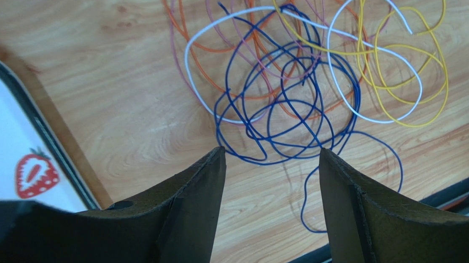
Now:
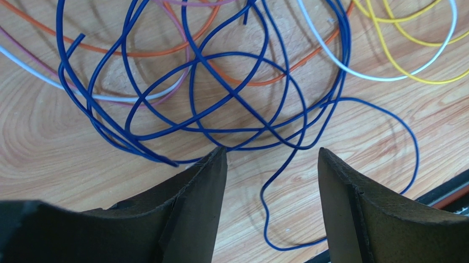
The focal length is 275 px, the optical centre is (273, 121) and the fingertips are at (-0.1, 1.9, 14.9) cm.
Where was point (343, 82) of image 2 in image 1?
[355, 122]
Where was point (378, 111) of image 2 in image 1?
[377, 141]
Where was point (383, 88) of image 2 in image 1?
[380, 127]
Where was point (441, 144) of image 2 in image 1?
[420, 169]
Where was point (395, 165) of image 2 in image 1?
[388, 180]
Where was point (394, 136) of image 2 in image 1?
[387, 159]
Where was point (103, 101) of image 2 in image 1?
[225, 121]
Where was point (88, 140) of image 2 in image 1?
[209, 142]
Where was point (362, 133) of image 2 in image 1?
[366, 155]
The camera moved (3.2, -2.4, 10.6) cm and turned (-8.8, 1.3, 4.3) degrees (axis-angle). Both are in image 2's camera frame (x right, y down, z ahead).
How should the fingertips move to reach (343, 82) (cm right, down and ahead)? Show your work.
Same point in image 1: (355, 122)
Lens distortion: small
Corrected for the turn = (355, 122) rotated by (8.8, -1.3, -4.3) degrees = (348, 74)
Shift in y = 74 − 82 = -8 px, too small to triangulate
Estimated depth ≈ 15.8 cm
Right of the camera = (x − centre x) × depth ÷ focal length = (343 − 273) × 15.8 ÷ 275 = 4.0 cm
Down from the camera = (y − centre y) × depth ÷ focal length = (82 − 121) × 15.8 ÷ 275 = -2.2 cm
Offset = (right, down, depth) − fingertips = (4.0, -2.2, 15.8) − (-0.1, 1.9, 14.9) = (4.1, -4.1, 0.9) cm
Would closing now pinch that exact spot? no
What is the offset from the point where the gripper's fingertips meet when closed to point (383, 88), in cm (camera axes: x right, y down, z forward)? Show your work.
Same point in image 1: (380, 127)
Lens distortion: small
Corrected for the turn = (380, 127) rotated by (8.8, -1.3, -4.3) degrees = (373, 77)
Shift in y = 77 − 88 = -11 px
Pixels from centre = 77 − 121 = -44 px
Depth = (focal length × move down − pixels from centre × move ahead) ÷ shift = (275 × (-2.4) − (-44) × 10.6) ÷ (-11) = (-660 − (-466.4)) ÷ (-11) = -193.6 ÷ (-11) = 17.6 cm
Right of the camera = (x − centre x) × depth ÷ focal length = (383 − 273) × 17.6 ÷ 275 = 7.0 cm
Down from the camera = (y − centre y) × depth ÷ focal length = (88 − 121) × 17.6 ÷ 275 = -2.1 cm
Offset = (right, down, depth) − fingertips = (7.0, -2.1, 17.6) − (-0.1, 1.9, 14.9) = (7.1, -4.0, 2.7) cm
Would closing now pinch that exact spot? no
